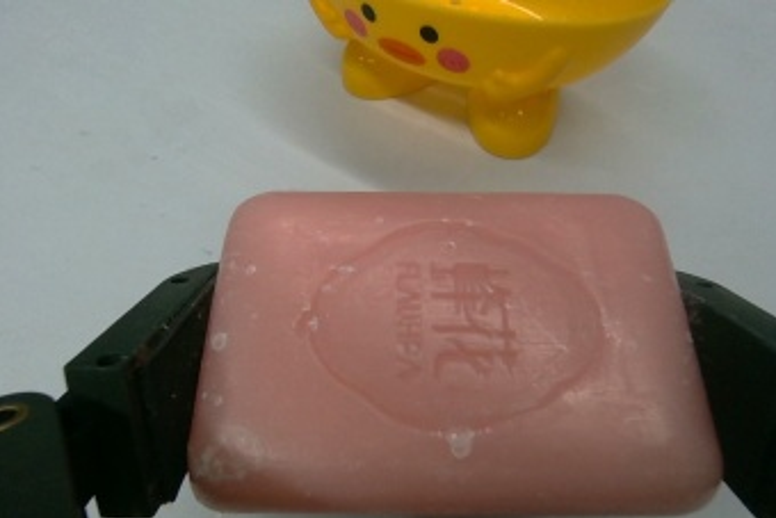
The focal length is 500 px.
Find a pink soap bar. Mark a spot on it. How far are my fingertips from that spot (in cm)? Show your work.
Where the fingertips would meet: at (430, 311), depth ~ 11.2 cm
Pink soap bar: at (450, 368), depth ~ 7.1 cm
Ahead = object depth - fingertip depth = 7.1 - 11.2 = -4.1 cm
Right of the fingertips ~ 0.0 cm
Down from the fingertips ~ 0.5 cm
Total distance = sqrt(ahead**2 + right**2 + down**2) = sqrt((-4.1)**2 + 0.0**2 + 0.5**2) = 4.1 cm
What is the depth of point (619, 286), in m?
0.08
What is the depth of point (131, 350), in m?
0.07
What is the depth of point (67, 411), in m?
0.07
